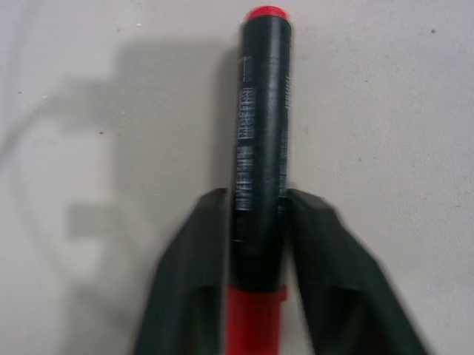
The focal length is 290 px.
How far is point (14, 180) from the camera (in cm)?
11.9
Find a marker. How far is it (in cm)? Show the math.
Position in the image: (255, 291)
Opposite edges: (234, 180), (285, 181)
Size in pixels = sqrt((285 - 234)^2 + (181 - 180)^2) = 51 px
Real size: about 1.6 cm
Depth = focal length * real size / size in pixels = 290 * 1.6 / 51 = 9.1 cm
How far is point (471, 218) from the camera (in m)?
0.098
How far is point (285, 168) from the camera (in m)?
0.094
